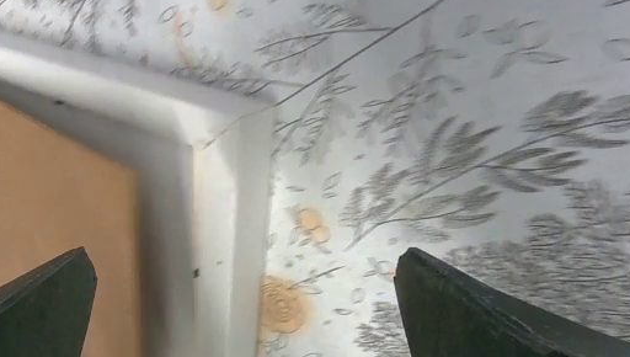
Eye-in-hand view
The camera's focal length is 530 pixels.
How much distance lies between the spot at pixel (179, 139) and the spot at pixel (7, 35), point to point?
A. 97 millimeters
B. 155 millimeters
-> B
How much distance lies between the spot at pixel (535, 355) and the spot at pixel (291, 121), point to point?
A. 276 millimeters
B. 147 millimeters
-> B
How much distance lies between the spot at pixel (169, 134) and the spot at pixel (182, 70), point to point?
A. 34 millimeters
B. 57 millimeters
-> A
Which one is more distant from the lens: the spot at pixel (535, 355) or the spot at pixel (7, 35)?
A. the spot at pixel (7, 35)
B. the spot at pixel (535, 355)
-> A
How far does the camera sit from the spot at pixel (182, 70)?
A. 108 millimeters
B. 23 millimeters
C. 233 millimeters
D. 50 millimeters
-> C
